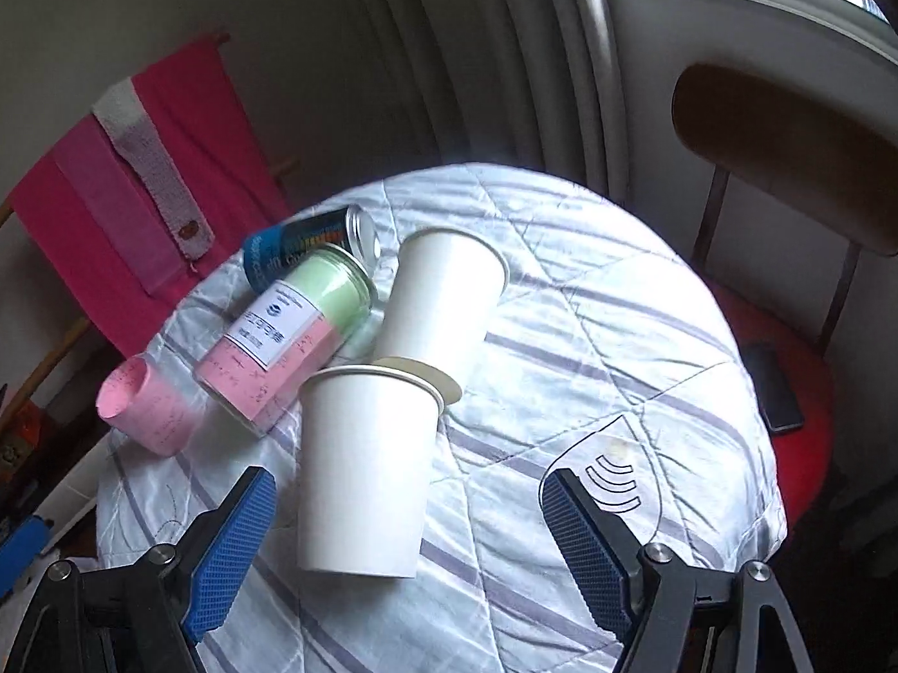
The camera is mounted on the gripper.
If this photo were printed on clear film and viewed from the front, would the white paper cup at (369,421) be on the right or left of the pink cup at (137,400)? -> Right
In the picture, if the pink cup at (137,400) slid a little to the left, would the sideways gap between the pink cup at (137,400) and the white paper cup at (369,421) widen? -> Yes
